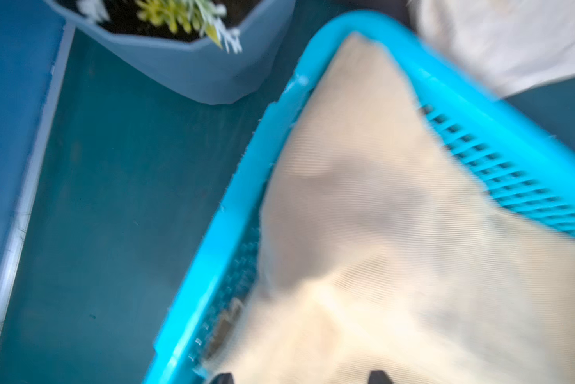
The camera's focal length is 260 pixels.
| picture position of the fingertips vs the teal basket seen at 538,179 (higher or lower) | Lower. |
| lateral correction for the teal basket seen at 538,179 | Right. |
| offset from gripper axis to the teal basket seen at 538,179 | 15.1 cm right, 3.2 cm up. |
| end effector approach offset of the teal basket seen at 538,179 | 9.9 cm. |
